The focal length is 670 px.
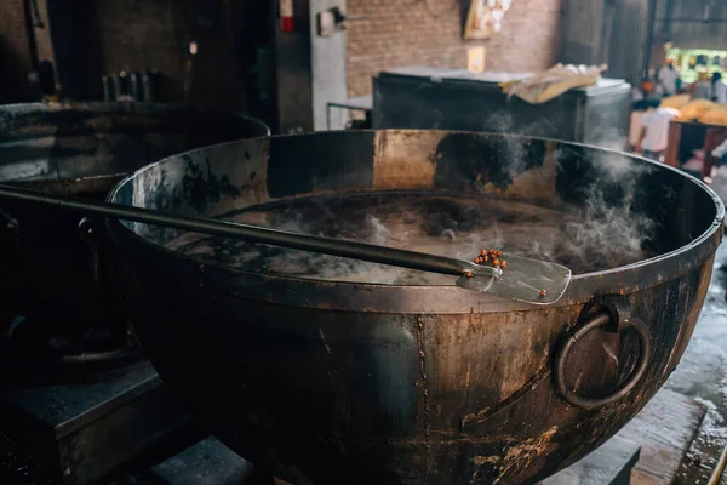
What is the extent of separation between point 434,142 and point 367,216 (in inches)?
24.3

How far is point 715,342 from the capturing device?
418 centimetres

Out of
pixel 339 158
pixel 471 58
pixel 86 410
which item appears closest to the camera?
pixel 86 410

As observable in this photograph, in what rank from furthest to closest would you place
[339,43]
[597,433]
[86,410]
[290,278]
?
[339,43], [86,410], [597,433], [290,278]

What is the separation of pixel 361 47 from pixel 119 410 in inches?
293

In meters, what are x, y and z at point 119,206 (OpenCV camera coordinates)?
(-0.62, -0.09, 1.69)

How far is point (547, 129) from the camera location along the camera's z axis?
587 centimetres

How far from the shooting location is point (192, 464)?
251 centimetres

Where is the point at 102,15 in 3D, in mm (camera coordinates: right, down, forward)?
(-4081, -3551, 10445)

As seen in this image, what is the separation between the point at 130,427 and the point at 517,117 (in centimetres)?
432

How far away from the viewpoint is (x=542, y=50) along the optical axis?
13.1 meters

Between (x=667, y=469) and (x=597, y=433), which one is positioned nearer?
(x=597, y=433)

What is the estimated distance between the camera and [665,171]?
2.58m

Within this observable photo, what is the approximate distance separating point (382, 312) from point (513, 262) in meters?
0.31

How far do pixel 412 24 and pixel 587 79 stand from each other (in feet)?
16.4

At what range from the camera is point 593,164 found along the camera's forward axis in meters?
2.96

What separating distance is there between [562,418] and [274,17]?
7.39 m

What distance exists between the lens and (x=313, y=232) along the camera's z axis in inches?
114

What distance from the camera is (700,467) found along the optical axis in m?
2.84

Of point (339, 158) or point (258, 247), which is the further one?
point (339, 158)

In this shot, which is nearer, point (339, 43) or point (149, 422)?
point (149, 422)

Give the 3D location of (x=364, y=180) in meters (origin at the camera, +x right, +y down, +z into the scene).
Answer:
(0.00, -0.32, 3.45)

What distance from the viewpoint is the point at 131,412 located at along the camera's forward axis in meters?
2.87
